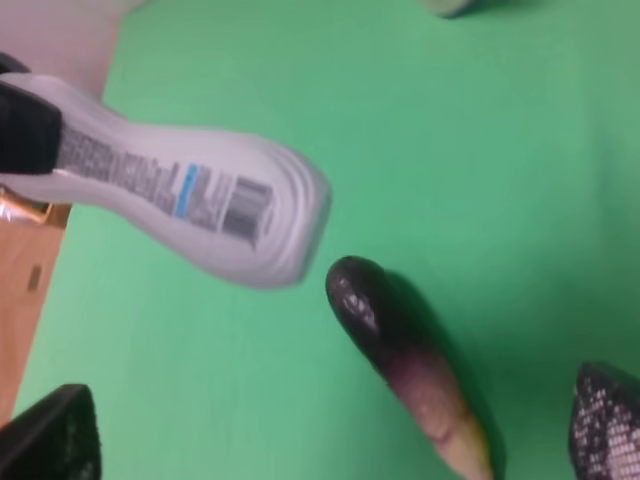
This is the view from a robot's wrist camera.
How far apart are pixel [361, 384] and pixel [183, 16] in real space, point to point? Reply in plain English.
Answer:
That's roughly 522mm.
is pixel [431, 113] closer than 200mm to the camera
Answer:
nope
Estimate depth: pixel [212, 100]. Reply in plain English.
Answer:
That's 608mm.
Find the depth of pixel [207, 84]. Reply in plain English.
Answer:
Maybe 626mm.
